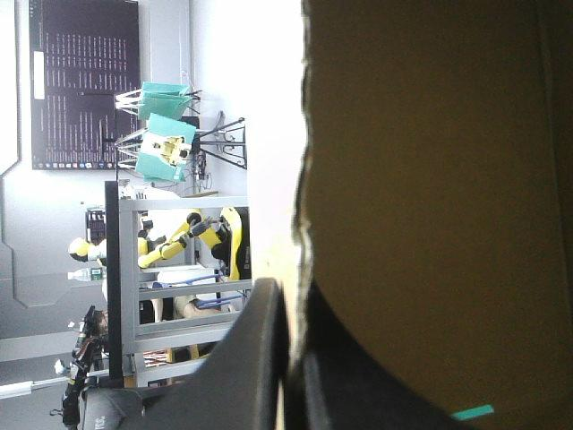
Compute the depth of the point at column 132, row 51 in camera coordinates. I need it in feet. Round it. Digits only.
17
Need to know how much deeper the point at column 97, row 77 is than the point at column 23, row 403. I need it in feet. Round it. Digits only.
4
